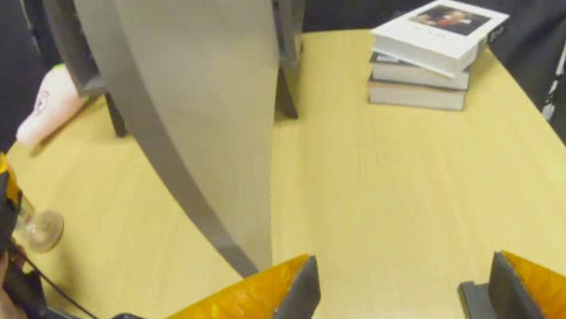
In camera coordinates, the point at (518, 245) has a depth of 29 cm.
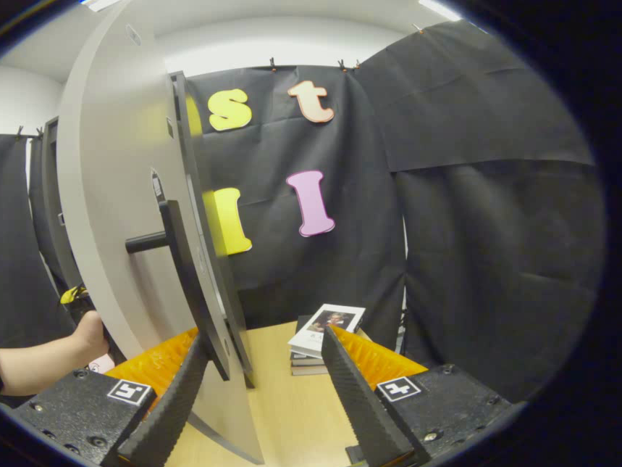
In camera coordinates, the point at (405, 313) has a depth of 106 cm.
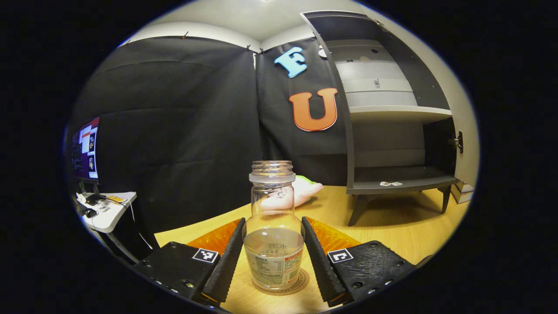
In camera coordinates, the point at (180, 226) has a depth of 55 cm.
